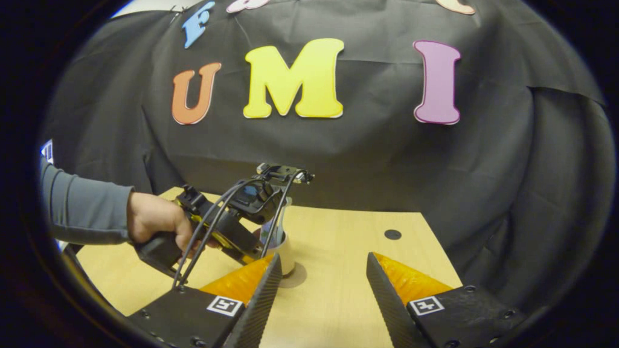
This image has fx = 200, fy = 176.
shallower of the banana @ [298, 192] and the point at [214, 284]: Banana not visible
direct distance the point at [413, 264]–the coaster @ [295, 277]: 0.283 meters
